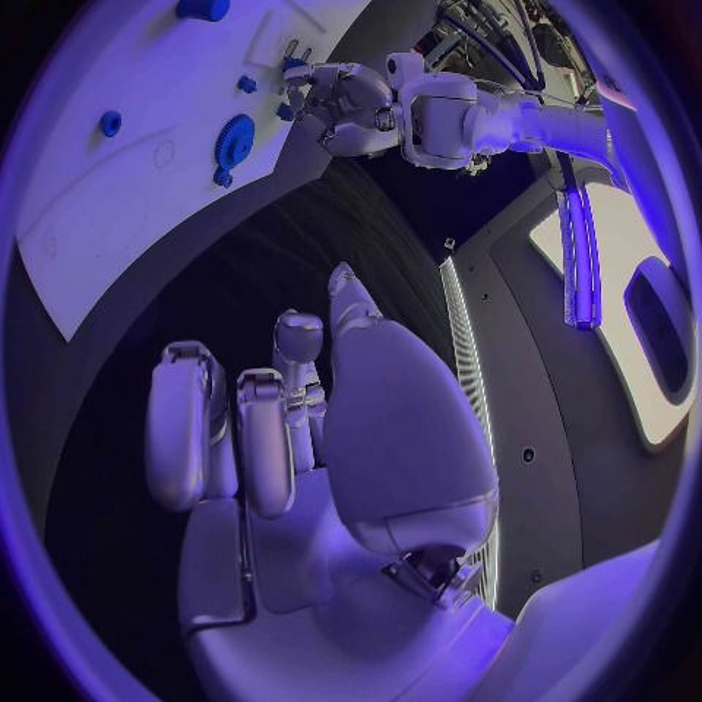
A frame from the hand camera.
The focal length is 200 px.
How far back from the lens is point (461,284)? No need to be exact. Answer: 2.2 m
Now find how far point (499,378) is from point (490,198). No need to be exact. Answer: 2.1 m
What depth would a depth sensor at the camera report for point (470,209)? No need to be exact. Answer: 2.1 m
